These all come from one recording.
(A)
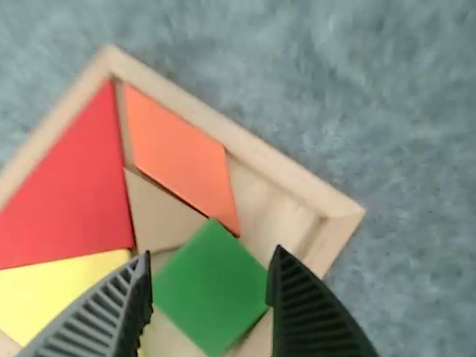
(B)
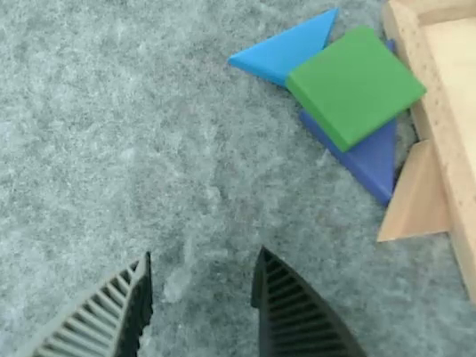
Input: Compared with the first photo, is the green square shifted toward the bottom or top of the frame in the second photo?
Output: top
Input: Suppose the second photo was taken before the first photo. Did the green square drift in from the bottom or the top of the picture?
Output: the top
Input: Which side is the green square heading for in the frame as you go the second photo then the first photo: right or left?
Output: left
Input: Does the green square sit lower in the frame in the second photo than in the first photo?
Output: no
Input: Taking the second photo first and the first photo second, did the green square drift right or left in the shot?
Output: left
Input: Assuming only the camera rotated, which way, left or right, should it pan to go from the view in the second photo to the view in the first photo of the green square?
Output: right
